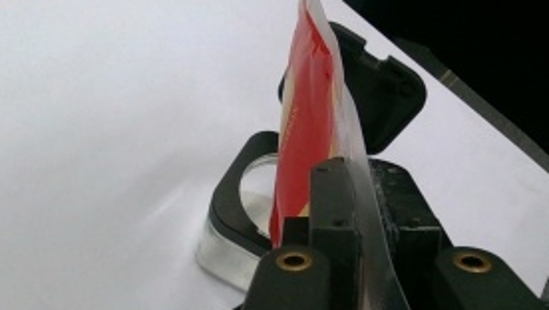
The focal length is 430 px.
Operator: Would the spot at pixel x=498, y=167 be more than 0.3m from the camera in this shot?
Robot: Yes
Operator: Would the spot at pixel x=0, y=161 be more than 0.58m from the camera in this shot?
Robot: No
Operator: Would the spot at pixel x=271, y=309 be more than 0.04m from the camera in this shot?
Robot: Yes
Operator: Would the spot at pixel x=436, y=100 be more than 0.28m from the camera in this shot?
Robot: Yes
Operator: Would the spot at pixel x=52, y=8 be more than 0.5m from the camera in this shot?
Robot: No
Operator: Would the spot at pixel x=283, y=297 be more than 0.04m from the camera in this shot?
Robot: Yes
